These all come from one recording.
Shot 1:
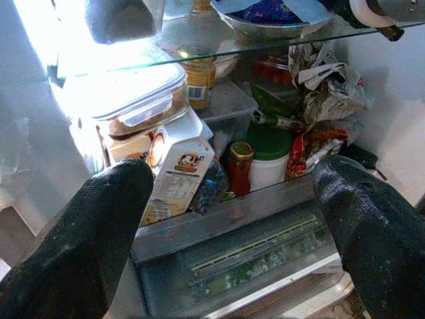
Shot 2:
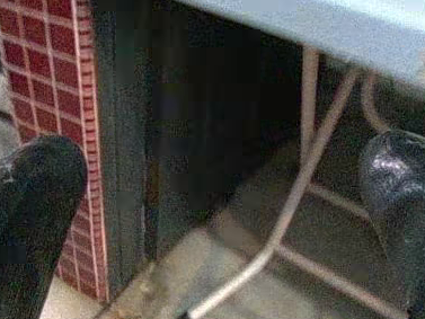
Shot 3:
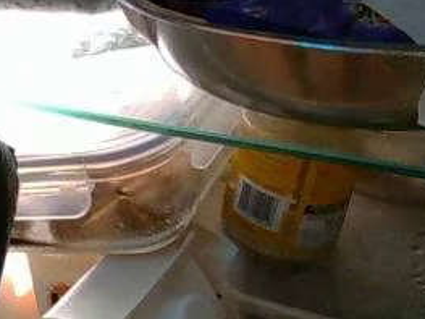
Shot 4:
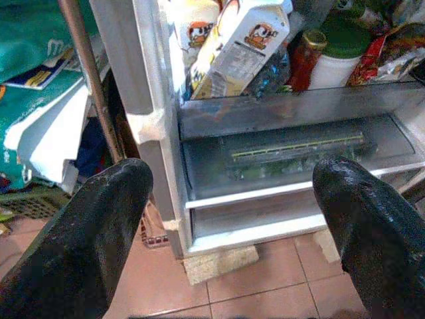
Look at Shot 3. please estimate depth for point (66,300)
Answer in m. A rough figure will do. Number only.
0.28
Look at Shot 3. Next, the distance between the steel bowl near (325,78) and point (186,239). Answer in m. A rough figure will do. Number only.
0.15
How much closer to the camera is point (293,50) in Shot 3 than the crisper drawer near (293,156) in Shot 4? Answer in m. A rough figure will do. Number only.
0.34
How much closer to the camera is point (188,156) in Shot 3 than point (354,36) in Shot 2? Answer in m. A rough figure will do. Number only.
0.06
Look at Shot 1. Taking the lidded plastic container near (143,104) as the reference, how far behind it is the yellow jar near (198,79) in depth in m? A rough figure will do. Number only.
0.07
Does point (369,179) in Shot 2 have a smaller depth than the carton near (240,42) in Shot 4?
yes
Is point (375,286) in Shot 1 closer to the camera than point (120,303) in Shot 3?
yes
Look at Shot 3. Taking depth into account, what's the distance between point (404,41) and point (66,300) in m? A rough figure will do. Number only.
0.19
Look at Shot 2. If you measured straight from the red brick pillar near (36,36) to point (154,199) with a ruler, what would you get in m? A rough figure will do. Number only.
0.39
